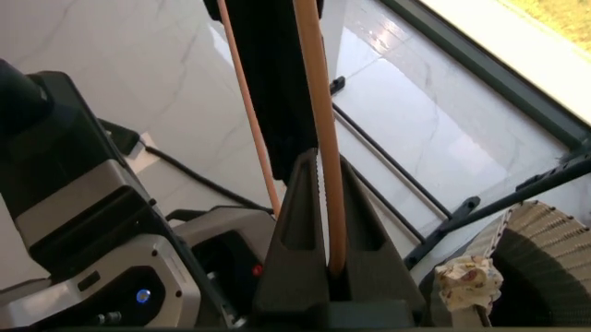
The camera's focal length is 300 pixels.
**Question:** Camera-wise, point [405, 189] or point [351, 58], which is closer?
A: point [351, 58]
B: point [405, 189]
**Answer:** B: point [405, 189]

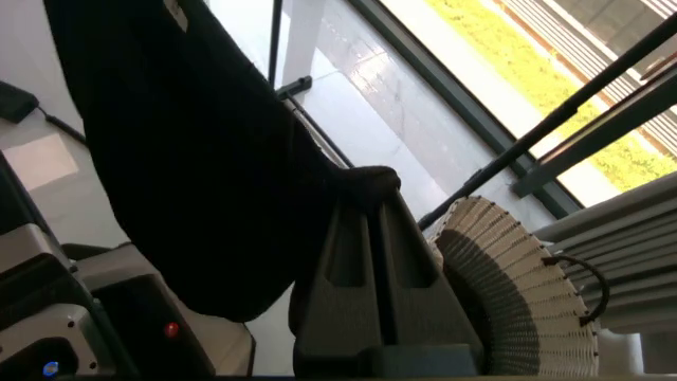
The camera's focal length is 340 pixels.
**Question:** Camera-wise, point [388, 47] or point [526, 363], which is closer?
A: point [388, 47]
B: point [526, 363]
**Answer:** B: point [526, 363]

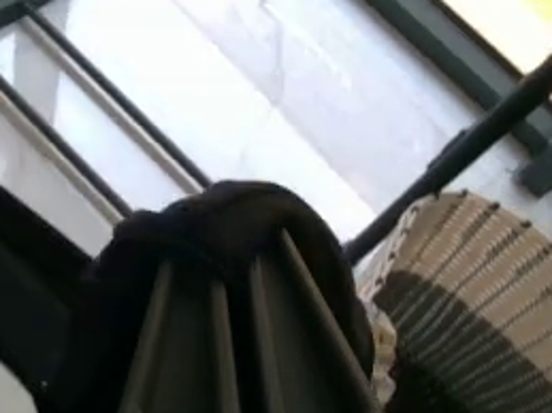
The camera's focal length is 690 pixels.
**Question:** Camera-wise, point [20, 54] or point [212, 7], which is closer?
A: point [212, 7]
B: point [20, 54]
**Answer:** B: point [20, 54]

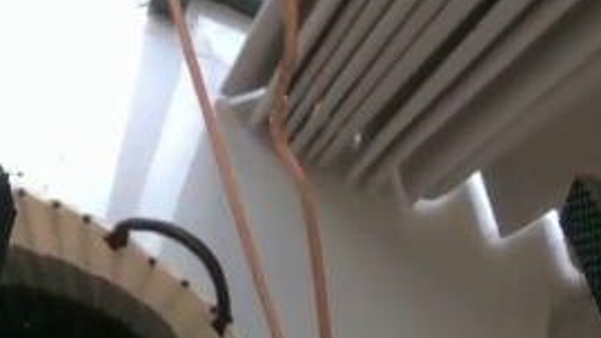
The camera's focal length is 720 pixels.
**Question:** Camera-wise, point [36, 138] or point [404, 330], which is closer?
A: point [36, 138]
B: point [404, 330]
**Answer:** A: point [36, 138]

